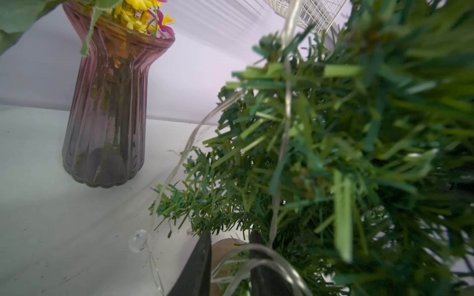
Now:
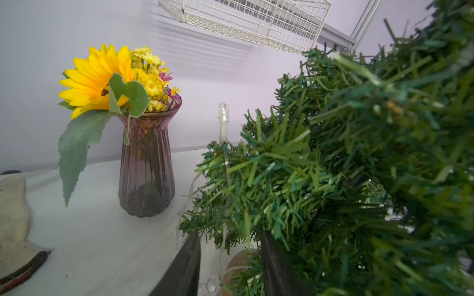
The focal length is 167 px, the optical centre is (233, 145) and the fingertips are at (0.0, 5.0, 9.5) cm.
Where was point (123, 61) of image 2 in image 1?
out of view
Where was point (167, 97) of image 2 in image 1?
[155, 27]
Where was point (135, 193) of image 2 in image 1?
[88, 155]
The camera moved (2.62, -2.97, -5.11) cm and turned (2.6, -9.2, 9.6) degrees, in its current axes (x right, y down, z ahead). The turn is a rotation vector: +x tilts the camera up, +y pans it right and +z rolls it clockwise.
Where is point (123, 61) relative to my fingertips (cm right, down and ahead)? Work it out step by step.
In image 1: out of view, so can't triangulate
Depth: about 17.1 cm
Right of the camera: about -11.3 cm
Down from the camera: about -8.1 cm
Offset = (right, down, depth) - fingertips = (-11.3, -8.1, 17.1) - (0.0, 5.0, 9.5) = (-11.3, -13.1, 7.6) cm
Between the fingers? no
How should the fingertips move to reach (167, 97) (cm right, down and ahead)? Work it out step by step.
In image 1: (155, 27)
Lens distortion: small
Corrected for the turn = (155, 27) rotated by (-2.6, 9.2, -9.6) degrees = (171, 56)
Disparity in y = 56 - 97 = -41 px
Pixels from centre = 56 - 145 = -89 px
Depth = (focal length * move down - pixels from centre * move ahead) / disparity = (167 * (-2.97) - (-89) * (-5.11)) / (-41) = (-495.99 - 454.79) / (-41) = -950.78 / (-41) = 23.2 cm
Right of the camera: about -9.2 cm
Down from the camera: about -6.2 cm
Offset = (right, down, depth) - fingertips = (-9.2, -6.2, 23.2) - (0.0, 5.0, 9.5) = (-9.2, -11.2, 13.7) cm
Between the fingers? no
